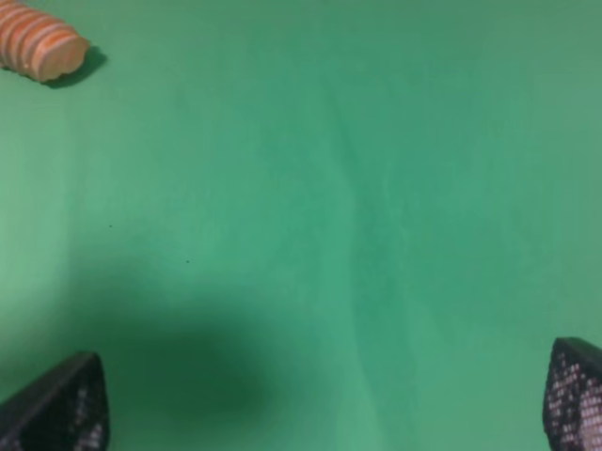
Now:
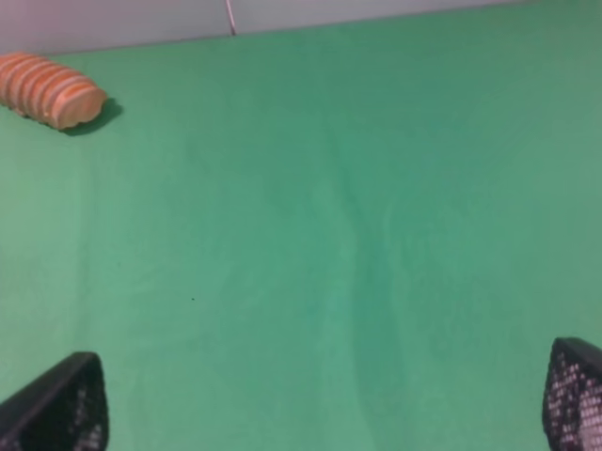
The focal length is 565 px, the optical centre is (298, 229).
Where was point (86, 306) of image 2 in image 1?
[78, 271]
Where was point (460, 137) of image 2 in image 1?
[466, 83]
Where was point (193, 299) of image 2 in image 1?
[189, 262]
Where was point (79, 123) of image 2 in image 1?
[61, 74]
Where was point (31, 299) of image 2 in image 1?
[21, 264]
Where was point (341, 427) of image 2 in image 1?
[344, 391]
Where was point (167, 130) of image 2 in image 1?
[155, 80]
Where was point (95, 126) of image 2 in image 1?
[79, 77]
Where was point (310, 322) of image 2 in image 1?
[311, 285]
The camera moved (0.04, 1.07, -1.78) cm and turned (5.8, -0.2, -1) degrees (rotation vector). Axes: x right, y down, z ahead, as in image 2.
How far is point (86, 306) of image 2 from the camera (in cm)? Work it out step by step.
In image 1: (78, 271)
Lens distortion: small
Corrected for the turn = (78, 271) rotated by (-5.8, 0.2, 1) degrees = (76, 325)
Shift in y = 325 - 306 = 19 px
Pixels from centre = 325 - 229 = 96 px
Depth = (focal length * move down - pixels from centre * move ahead) / shift = (565 * 1.07 - 96 * (-1.78)) / 19 = (604.55 - (-170.88)) / 19 = 775.43 / 19 = 40.8 cm
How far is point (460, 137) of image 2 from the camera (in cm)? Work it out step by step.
In image 1: (466, 83)
Lens distortion: small
Corrected for the turn = (466, 83) rotated by (-5.8, 0.2, 1) degrees = (467, 145)
Shift in y = 145 - 137 = 8 px, too small to triangulate
Estimated depth ≈ 48.8 cm
